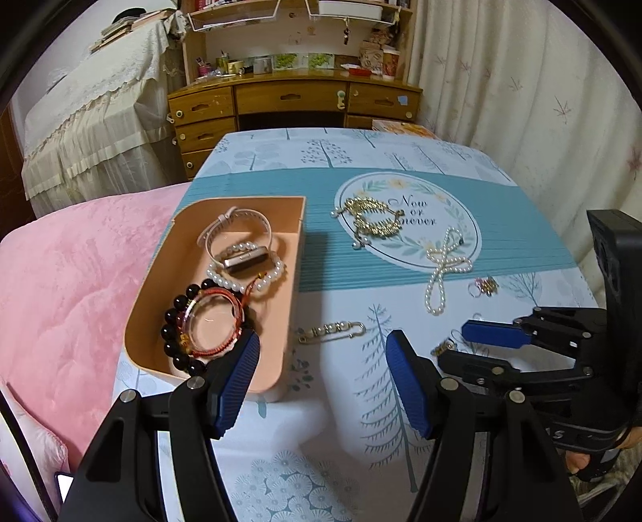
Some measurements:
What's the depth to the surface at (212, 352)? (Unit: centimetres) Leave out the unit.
16.9

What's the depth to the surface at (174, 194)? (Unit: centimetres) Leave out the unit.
53.3

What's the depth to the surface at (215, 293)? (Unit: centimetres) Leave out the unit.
19.6

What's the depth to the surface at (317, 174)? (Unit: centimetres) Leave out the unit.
35.1

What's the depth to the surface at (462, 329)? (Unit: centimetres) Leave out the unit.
17.4

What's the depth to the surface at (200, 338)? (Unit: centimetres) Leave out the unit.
18.5

